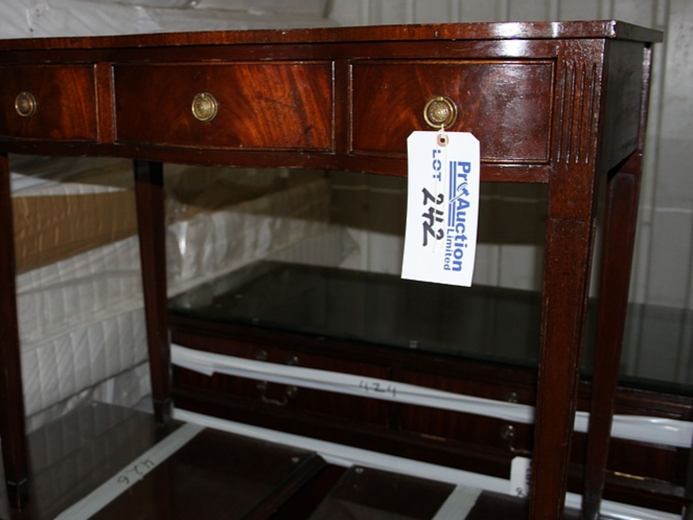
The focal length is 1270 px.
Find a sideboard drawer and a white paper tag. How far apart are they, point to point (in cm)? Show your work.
Sideboard drawer: pixel (225, 105), depth ≈ 163.6 cm
White paper tag: pixel (442, 206), depth ≈ 152.6 cm
Offset in the image plane ≈ 29.6 cm
Depth offset = 163.6 - 152.6 = 11.0 cm
Straight-line distance = √(offset in the image plane² + depth offset²) = √(29.6² + 11.0²) = 31.6 cm
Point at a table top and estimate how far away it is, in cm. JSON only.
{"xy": [325, 35], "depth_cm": 153.9}
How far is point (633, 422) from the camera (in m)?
1.99
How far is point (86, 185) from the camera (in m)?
2.29
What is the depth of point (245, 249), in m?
2.81
